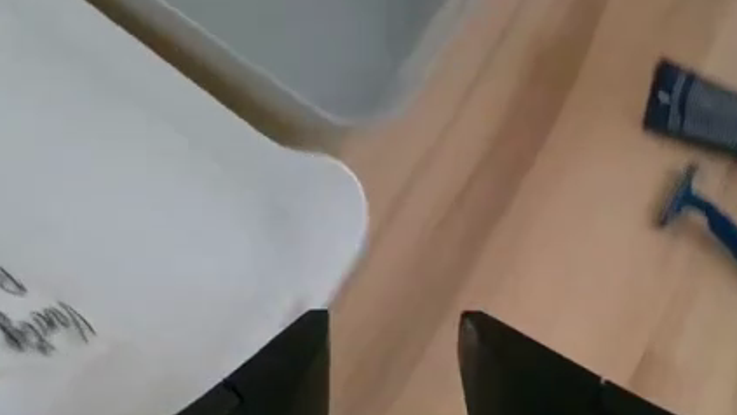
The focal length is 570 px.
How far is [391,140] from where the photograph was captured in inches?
11.08

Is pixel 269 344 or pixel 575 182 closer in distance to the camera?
pixel 269 344

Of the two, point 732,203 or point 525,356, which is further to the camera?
point 732,203

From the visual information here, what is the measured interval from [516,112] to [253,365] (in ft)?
0.841

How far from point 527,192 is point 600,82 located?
82mm

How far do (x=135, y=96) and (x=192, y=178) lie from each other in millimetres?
41

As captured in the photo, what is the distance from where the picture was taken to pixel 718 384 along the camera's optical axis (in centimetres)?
31.9

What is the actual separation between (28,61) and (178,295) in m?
0.115

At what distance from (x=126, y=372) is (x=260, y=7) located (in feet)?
0.571

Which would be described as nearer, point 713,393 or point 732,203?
point 713,393

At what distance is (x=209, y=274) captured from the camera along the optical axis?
9.49 inches

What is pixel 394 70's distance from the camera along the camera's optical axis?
10.91 inches

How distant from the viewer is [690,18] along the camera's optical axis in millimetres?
355

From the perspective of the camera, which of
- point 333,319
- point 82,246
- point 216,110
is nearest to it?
point 216,110

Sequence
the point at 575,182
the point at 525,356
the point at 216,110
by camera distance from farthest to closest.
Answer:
the point at 575,182, the point at 216,110, the point at 525,356

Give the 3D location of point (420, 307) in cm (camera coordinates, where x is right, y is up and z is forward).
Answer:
(2.5, -4.9, 27.2)

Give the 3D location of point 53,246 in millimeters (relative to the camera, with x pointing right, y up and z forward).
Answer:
(-129, -16, 223)

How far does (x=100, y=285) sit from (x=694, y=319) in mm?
311

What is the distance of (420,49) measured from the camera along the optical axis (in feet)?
0.748

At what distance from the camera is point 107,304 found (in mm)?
226

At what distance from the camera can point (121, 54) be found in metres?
0.210

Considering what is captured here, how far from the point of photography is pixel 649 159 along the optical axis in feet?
1.078

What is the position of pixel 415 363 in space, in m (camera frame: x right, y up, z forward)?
(0.022, -0.075, 0.267)
